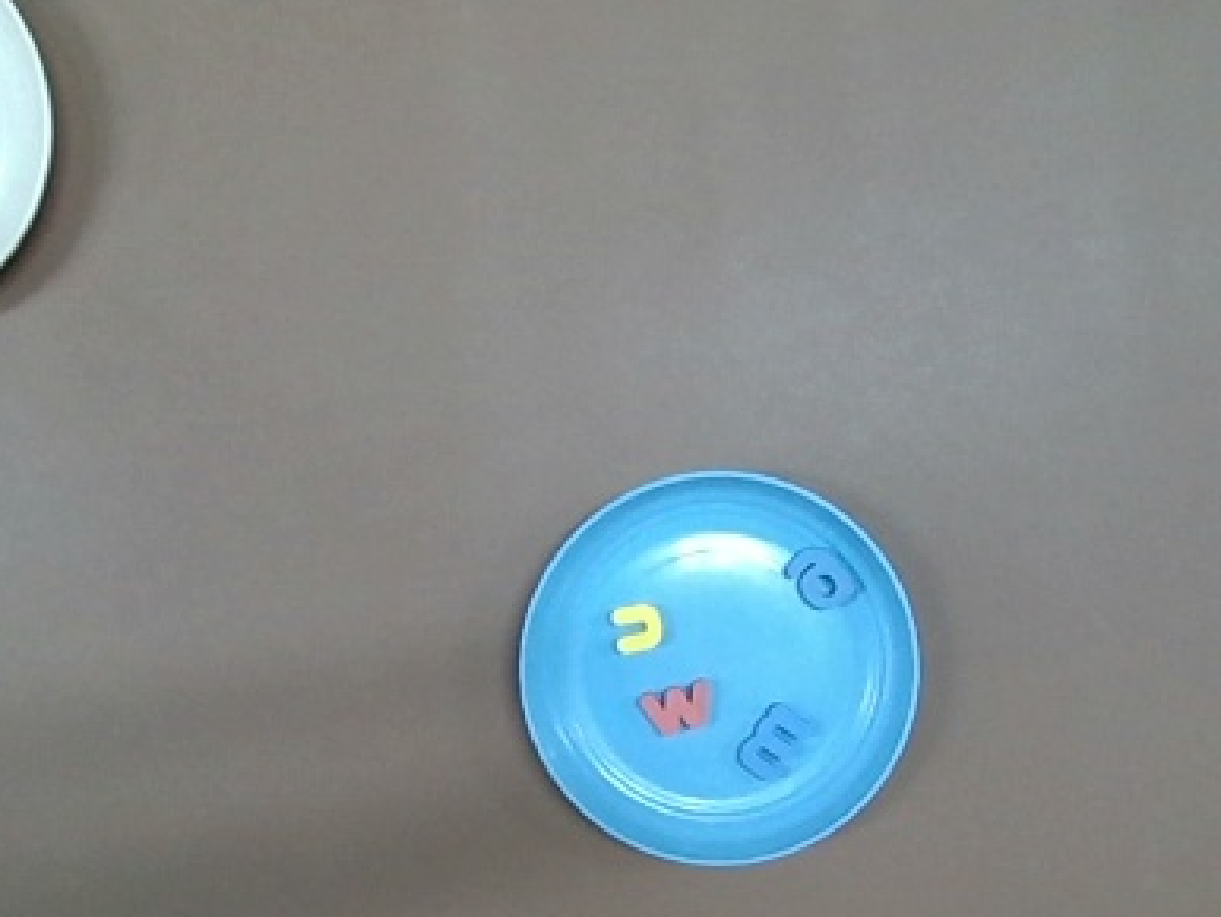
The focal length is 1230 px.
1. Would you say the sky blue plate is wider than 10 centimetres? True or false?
True.
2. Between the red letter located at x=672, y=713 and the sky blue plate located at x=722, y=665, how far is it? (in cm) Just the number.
3.6
